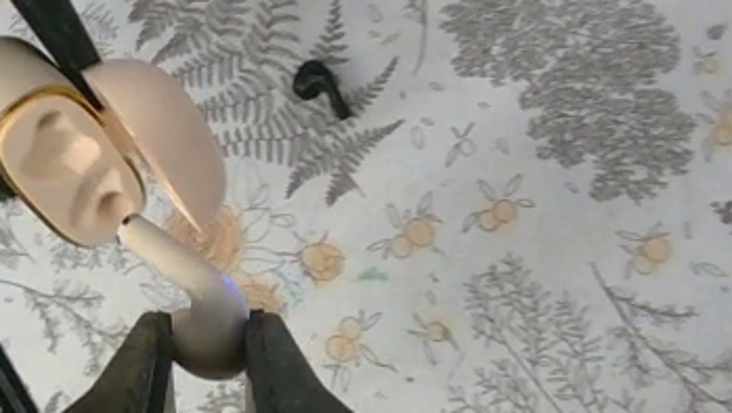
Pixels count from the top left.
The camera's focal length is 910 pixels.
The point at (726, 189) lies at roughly 15.3 in from the camera.
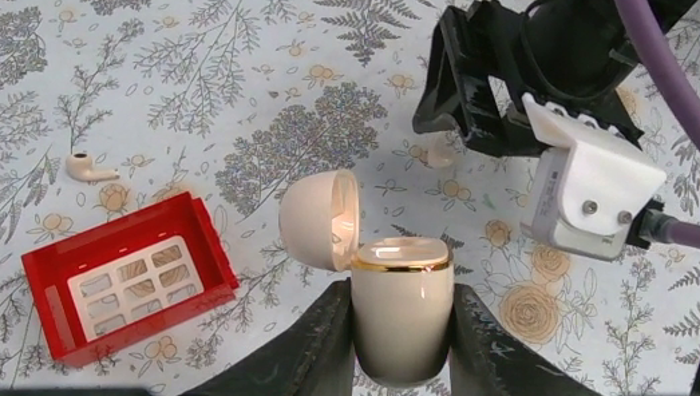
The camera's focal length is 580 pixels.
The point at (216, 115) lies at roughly 16.3 in from the camera.
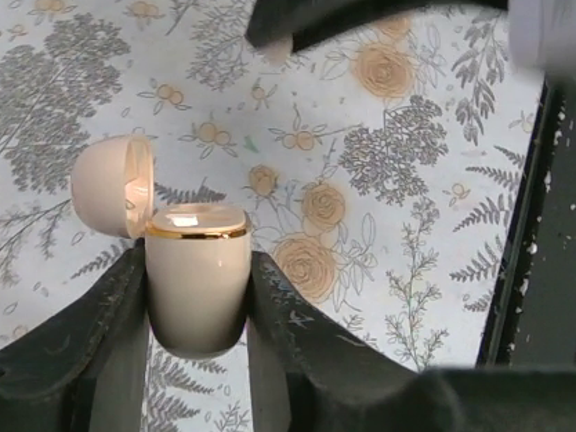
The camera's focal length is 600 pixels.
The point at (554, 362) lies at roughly 14.8 in from the camera.
